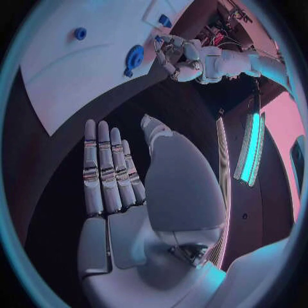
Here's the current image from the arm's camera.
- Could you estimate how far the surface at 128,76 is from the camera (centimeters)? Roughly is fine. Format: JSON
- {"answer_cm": 20}
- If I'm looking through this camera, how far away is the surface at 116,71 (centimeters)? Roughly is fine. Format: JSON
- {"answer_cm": 17}
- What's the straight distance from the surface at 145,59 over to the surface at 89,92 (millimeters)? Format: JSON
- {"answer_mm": 207}
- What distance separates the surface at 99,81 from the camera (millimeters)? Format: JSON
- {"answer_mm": 144}
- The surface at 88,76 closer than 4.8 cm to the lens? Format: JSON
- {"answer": false}
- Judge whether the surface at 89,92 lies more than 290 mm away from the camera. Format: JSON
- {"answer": false}
